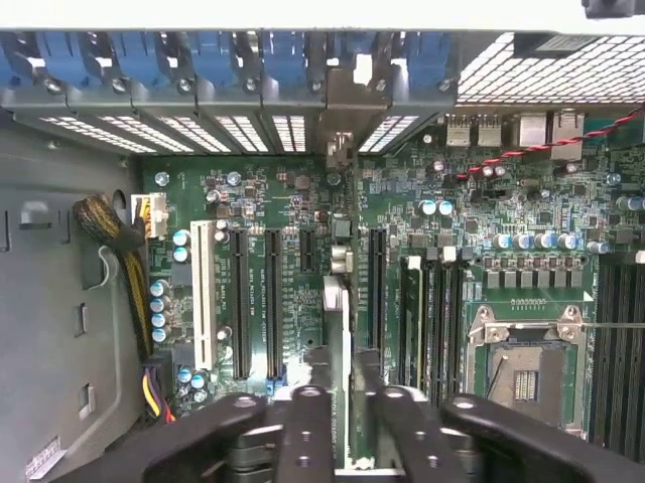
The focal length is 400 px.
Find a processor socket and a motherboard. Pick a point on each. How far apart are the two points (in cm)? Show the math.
Processor socket: at (525, 372), depth ~ 24.5 cm
Motherboard: at (303, 201), depth ~ 23.4 cm
Offset in the image plane ~ 17.3 cm
Depth offset = 24.5 - 23.4 = 1.1 cm
Total distance = sqrt(offset in the image plane**2 + depth offset**2) = sqrt(17.3**2 + 1.1**2) = 17.3 cm
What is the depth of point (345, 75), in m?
0.12
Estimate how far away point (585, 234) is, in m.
0.24
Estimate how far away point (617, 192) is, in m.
0.24
